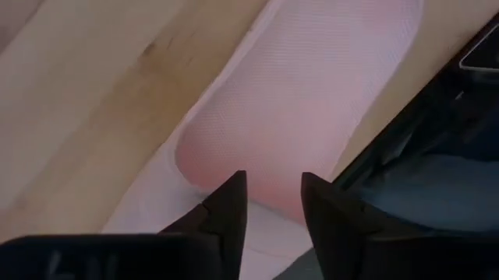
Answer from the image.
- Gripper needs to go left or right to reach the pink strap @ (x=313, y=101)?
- That's right.
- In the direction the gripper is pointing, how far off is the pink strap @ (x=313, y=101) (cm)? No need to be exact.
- 6 centimeters forward.
